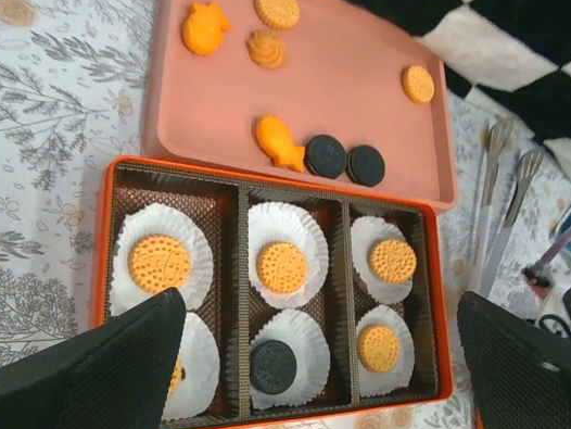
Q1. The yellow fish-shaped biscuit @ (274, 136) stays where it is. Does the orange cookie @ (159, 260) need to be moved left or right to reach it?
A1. right

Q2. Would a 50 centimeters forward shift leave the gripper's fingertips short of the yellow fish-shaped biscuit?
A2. no

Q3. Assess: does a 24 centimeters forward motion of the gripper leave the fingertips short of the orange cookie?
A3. no

